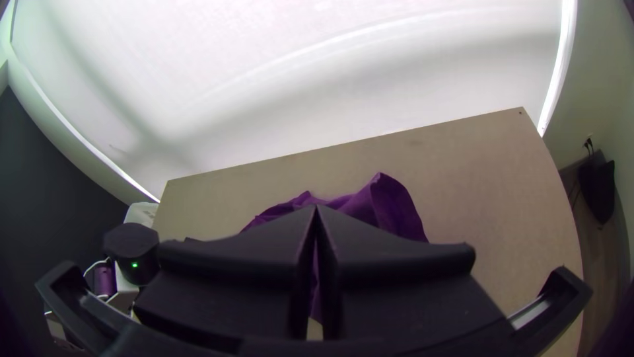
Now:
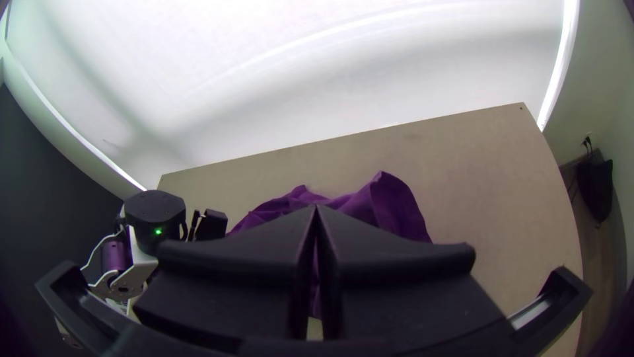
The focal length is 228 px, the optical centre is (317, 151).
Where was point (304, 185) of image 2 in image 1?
[309, 191]
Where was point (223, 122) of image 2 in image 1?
[229, 129]
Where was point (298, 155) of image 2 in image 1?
[302, 161]
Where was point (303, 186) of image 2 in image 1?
[307, 192]
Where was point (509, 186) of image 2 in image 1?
[508, 188]
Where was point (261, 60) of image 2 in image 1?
[266, 69]
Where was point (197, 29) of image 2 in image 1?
[204, 39]
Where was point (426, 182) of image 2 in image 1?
[427, 186]
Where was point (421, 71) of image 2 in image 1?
[421, 78]
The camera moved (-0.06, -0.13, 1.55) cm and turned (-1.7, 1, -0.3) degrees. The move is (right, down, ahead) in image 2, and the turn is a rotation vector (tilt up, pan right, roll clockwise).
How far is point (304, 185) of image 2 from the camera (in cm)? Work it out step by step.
Match in image 1: (309, 191)
Lens distortion: small
With the camera's turn undone = (309, 191) rotated by (1.7, -1, 0.3) degrees = (305, 184)
Disparity in x = 305 - 304 = 1 px, too small to triangulate
Depth ≈ 47.6 cm
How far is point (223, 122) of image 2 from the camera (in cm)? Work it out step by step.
Match in image 1: (229, 129)
Lens distortion: too large to triangulate
Depth ≈ 57.7 cm
